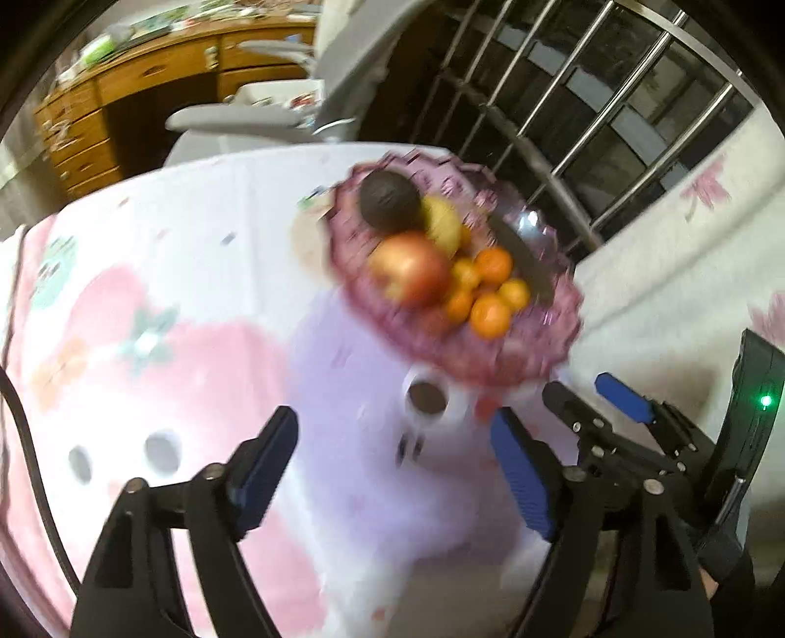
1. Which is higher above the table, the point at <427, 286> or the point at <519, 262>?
The point at <427, 286>.
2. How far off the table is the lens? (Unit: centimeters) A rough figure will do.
Approximately 25 centimetres.
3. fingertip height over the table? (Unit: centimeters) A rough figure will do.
Approximately 12 centimetres.
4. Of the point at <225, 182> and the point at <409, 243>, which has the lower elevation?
The point at <225, 182>.
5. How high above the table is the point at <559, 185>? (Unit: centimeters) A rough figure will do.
Approximately 6 centimetres.
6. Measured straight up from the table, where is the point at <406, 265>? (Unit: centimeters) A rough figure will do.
Approximately 7 centimetres.
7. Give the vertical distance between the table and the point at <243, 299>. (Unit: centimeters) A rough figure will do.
Approximately 0 centimetres.
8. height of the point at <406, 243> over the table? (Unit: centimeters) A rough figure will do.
Approximately 8 centimetres.
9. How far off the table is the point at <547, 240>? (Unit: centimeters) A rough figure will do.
Approximately 6 centimetres.
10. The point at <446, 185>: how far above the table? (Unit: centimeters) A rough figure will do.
Approximately 4 centimetres.
